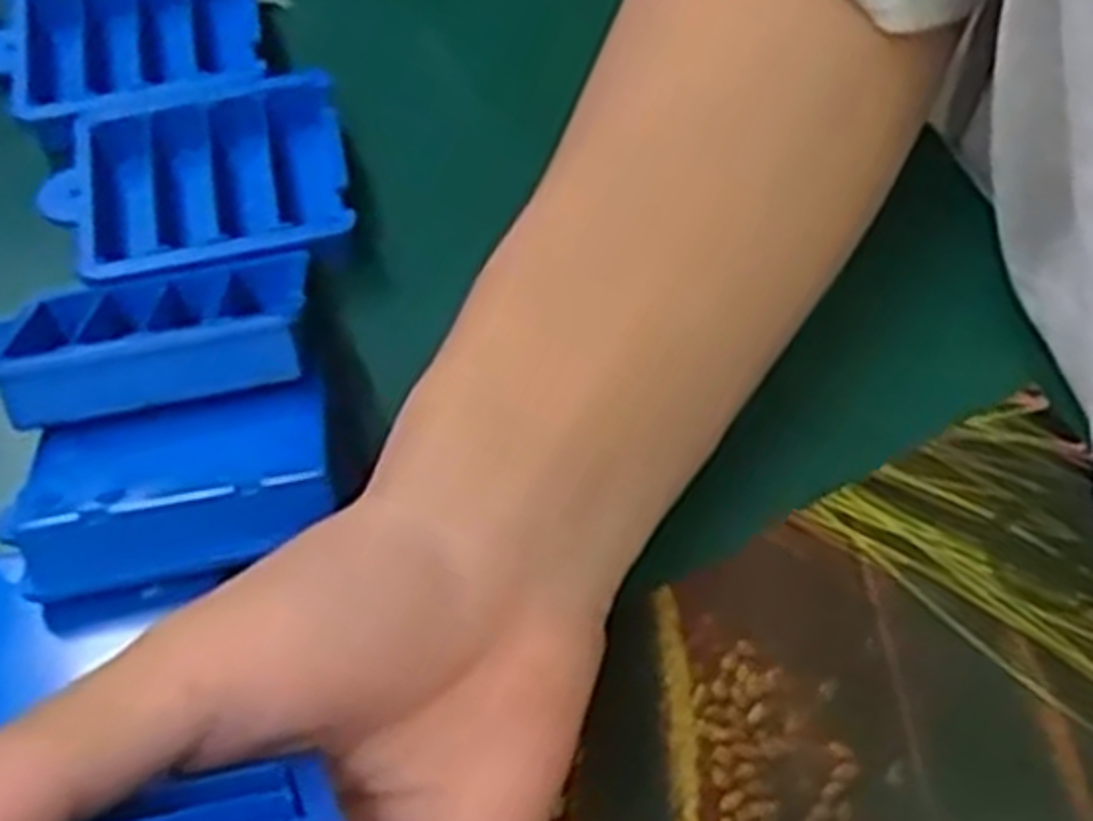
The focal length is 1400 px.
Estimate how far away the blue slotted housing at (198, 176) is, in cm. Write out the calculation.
Opposite edges: (40, 199), (345, 152)
Physical span ≈ 8.2 cm
Apparent span = √((345 - 40)² + (199 - 152)²) = 309 px
Distance = focal length · physical span / apparent span = 1400 · 8.2 / 309 = 37.2 cm
